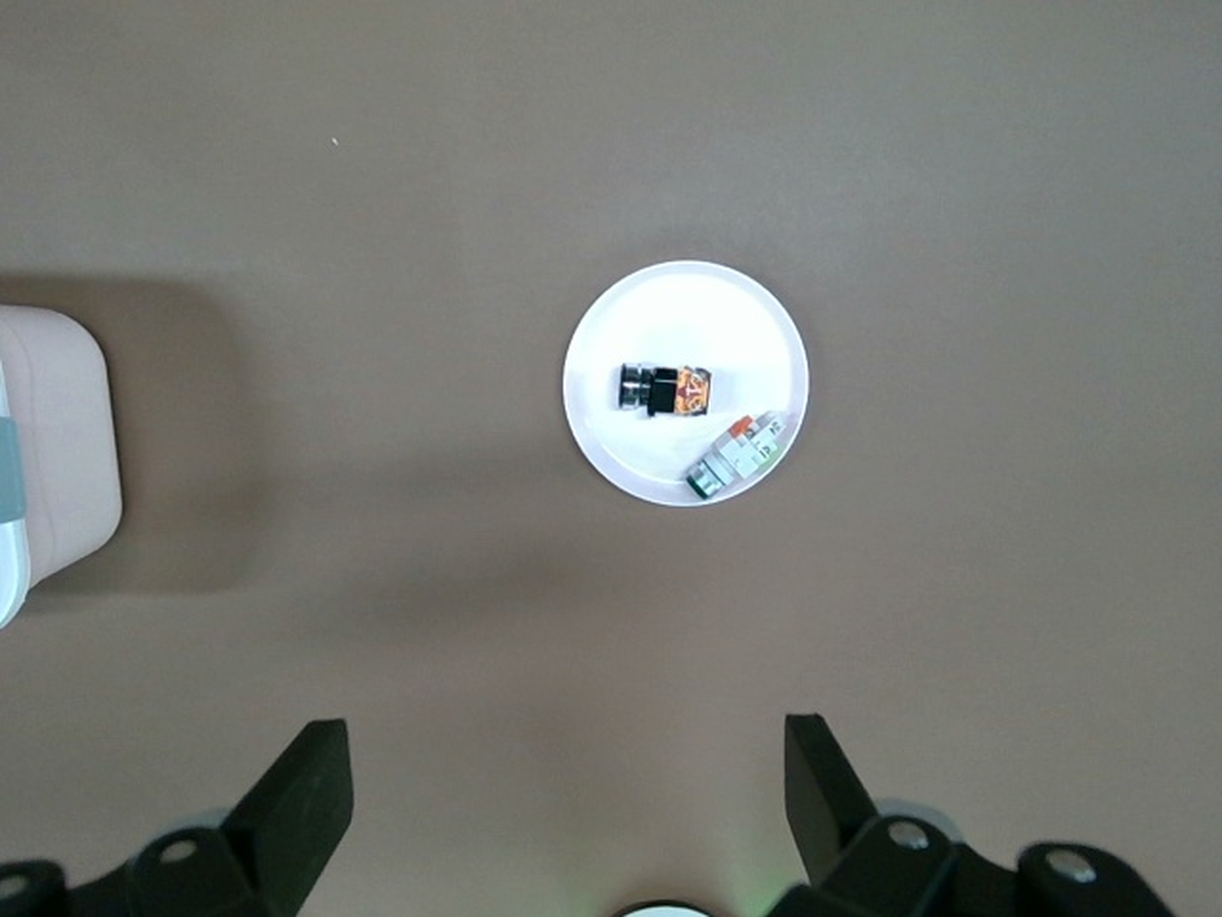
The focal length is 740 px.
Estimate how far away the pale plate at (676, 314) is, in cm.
56.1
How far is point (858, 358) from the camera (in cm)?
56.8
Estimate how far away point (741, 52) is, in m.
0.530
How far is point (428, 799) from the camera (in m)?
0.646
